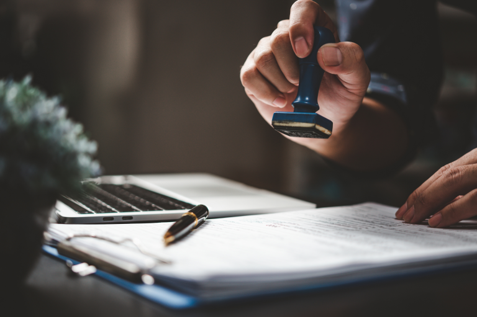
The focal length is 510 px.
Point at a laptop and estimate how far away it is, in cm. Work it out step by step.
Location: (168, 199)
Opposite edges: (58, 201), (315, 205)
Size in pixels = sqrt((315 - 58)^2 + (205 - 201)^2) = 257 px
Actual size ≈ 28.9 cm
Distance from the camera = focal length * actual size / size in pixels = 510 * 28.9 / 257 = 57.4 cm
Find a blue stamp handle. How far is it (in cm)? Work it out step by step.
Location: (311, 74)
Opposite edges: (302, 111), (323, 27)
Size in pixels = sqrt((323 - 302)^2 + (111 - 27)^2) = 87 px
Actual size ≈ 8.3 cm
Distance from the camera = focal length * actual size / size in pixels = 510 * 8.3 / 87 = 48.7 cm
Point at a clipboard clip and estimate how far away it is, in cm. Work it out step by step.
Location: (106, 259)
Opposite edges: (56, 248), (171, 263)
Size in pixels = sqrt((171 - 56)^2 + (263 - 248)^2) = 116 px
Actual size ≈ 8.2 cm
Distance from the camera = focal length * actual size / size in pixels = 510 * 8.2 / 116 = 36.1 cm
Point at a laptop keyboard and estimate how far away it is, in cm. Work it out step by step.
Location: (120, 199)
Opposite edges: (59, 198), (192, 205)
Size in pixels = sqrt((192 - 59)^2 + (205 - 198)^2) = 133 px
Actual size ≈ 14.1 cm
Distance from the camera = focal length * actual size / size in pixels = 510 * 14.1 / 133 = 54.1 cm
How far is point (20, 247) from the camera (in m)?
0.340
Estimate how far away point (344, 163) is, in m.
0.743
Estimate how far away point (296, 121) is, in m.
0.457
